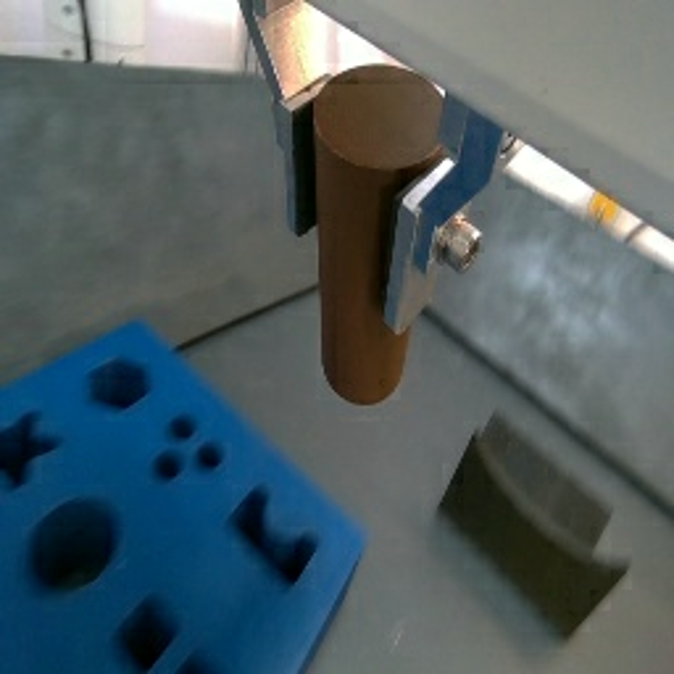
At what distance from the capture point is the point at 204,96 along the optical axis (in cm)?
44.2

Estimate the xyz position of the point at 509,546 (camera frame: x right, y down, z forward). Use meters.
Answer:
(0.145, 0.125, 0.329)

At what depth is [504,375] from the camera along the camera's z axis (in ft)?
1.750

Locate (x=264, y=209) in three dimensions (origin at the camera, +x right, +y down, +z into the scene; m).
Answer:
(-0.076, -0.116, 0.490)

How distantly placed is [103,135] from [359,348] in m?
0.329

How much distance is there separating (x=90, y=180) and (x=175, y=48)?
0.616 meters

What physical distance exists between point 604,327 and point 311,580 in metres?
0.460

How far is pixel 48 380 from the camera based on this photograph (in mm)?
279

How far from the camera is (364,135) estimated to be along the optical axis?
116mm

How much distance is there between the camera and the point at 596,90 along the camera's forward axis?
57 mm

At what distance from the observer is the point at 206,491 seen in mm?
258

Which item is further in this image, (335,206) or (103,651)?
(103,651)

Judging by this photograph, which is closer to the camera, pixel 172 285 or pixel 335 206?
pixel 335 206

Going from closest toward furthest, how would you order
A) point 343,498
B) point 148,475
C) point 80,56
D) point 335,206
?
point 335,206
point 148,475
point 343,498
point 80,56

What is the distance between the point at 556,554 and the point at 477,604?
6.5 cm

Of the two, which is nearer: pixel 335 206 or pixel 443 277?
pixel 335 206

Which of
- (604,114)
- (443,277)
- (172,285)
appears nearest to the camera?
(604,114)

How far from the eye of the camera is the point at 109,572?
0.213 metres

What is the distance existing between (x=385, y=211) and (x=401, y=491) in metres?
0.287

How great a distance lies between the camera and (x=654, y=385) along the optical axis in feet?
1.571

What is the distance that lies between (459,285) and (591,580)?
33.9 cm

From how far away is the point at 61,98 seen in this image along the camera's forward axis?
34.3 cm

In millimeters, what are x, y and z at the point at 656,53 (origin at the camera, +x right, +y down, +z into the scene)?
(42, -28, 53)
